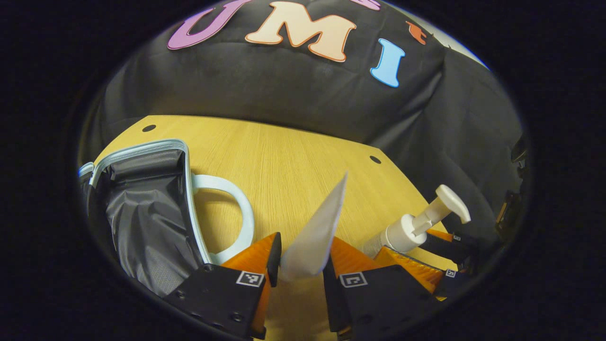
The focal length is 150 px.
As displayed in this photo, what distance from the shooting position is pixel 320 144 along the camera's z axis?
49.0 centimetres

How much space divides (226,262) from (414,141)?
744mm

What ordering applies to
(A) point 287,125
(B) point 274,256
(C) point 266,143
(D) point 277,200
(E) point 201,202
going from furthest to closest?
(A) point 287,125 > (C) point 266,143 > (D) point 277,200 > (E) point 201,202 > (B) point 274,256

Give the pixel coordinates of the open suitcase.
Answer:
[142,213]

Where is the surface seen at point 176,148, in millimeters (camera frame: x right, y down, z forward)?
(-203, -46, 177)

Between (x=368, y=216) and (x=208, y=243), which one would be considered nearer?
(x=208, y=243)

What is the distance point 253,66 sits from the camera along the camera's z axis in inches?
12.98

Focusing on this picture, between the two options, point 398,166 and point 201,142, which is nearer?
point 201,142

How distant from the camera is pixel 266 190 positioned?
0.265 metres

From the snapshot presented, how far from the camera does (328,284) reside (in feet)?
0.225

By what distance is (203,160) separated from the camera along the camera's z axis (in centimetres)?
27.4

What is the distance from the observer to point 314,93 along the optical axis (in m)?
0.439

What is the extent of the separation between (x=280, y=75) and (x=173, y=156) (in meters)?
0.396

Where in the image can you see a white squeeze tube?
(314, 231)

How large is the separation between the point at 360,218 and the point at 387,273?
22.2 cm

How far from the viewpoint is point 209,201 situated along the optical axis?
8.15 inches

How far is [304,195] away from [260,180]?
91 millimetres

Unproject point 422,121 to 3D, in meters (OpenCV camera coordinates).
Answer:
(0.521, -0.261, 0.471)

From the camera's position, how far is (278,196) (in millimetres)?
262

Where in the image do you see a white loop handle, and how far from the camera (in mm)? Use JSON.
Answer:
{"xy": [227, 208], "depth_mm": 209}
